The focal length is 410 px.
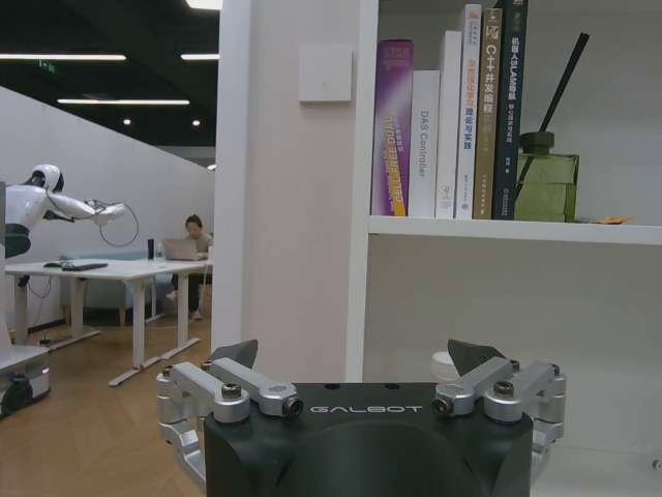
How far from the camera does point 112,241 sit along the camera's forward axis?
14.199 ft

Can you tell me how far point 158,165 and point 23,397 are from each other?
3645 mm

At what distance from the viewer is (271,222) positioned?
0.674 metres

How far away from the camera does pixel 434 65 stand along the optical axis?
626mm

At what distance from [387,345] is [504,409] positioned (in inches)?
21.18

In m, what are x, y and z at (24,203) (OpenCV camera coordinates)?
(-1.692, -0.277, 2.256)

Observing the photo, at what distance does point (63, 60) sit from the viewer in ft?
18.922

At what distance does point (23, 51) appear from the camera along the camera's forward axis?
5313mm

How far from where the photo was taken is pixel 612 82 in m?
0.603

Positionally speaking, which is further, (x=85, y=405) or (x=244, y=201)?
(x=85, y=405)

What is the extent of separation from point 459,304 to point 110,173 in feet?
15.288

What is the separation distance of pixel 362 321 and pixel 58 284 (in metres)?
4.109

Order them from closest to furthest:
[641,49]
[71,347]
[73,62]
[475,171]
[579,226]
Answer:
[579,226], [475,171], [641,49], [71,347], [73,62]

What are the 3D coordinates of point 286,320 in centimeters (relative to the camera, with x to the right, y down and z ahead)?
(-7.2, 11.1, 68.0)

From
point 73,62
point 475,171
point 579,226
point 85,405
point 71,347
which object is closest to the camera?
point 579,226

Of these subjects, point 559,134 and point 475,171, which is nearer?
point 475,171

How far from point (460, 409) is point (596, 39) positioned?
27.39 inches

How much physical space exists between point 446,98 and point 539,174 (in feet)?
0.515

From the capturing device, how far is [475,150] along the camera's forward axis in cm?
45.1

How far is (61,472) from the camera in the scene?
5.504ft

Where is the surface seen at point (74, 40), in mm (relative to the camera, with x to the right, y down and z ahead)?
(-3278, -2742, 5246)

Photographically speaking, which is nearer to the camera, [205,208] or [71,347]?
[71,347]

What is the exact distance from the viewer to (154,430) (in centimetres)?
199.3
